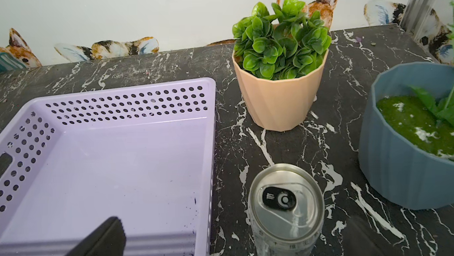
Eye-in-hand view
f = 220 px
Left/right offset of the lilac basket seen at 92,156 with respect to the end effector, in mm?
258 mm to the left or so.
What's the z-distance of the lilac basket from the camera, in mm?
Its depth is about 402 mm.
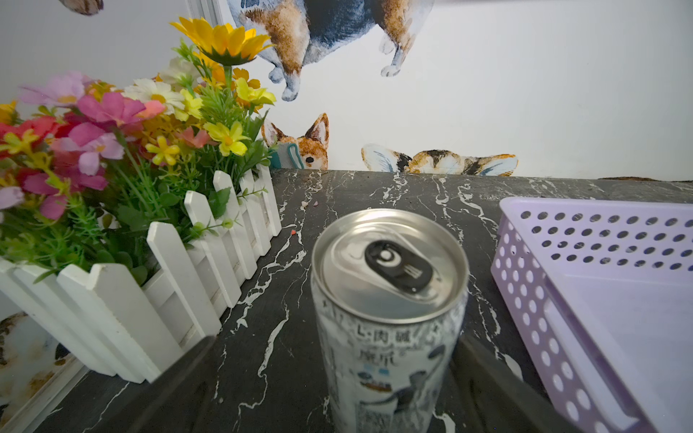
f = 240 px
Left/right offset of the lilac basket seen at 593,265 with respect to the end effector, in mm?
254 mm to the right or so.
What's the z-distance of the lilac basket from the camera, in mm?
Its depth is about 242 mm.
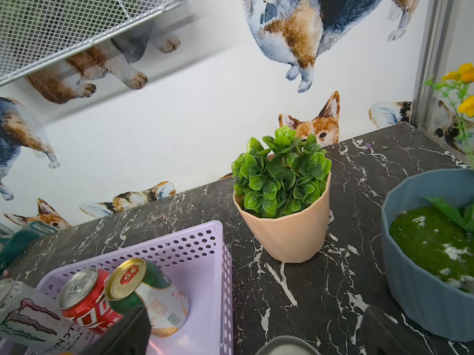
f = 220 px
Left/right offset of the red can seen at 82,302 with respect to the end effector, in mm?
224 mm to the left or so.
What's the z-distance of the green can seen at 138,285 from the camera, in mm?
Its depth is about 264 mm.
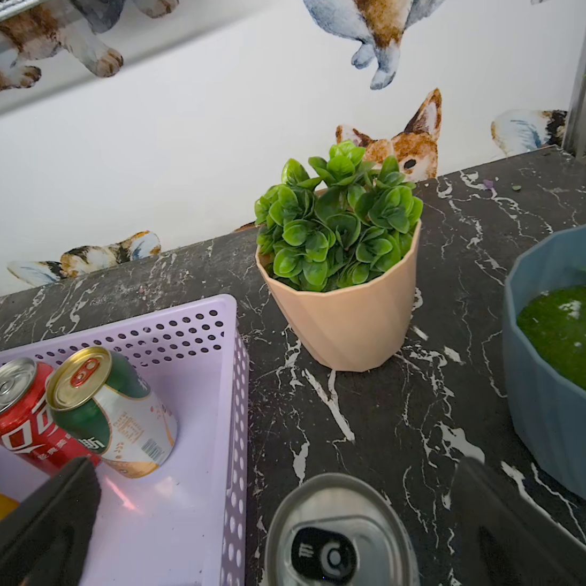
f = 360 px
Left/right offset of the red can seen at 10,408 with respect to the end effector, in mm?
214 mm to the left or so.
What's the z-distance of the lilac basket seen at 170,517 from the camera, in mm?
Its depth is about 304 mm.
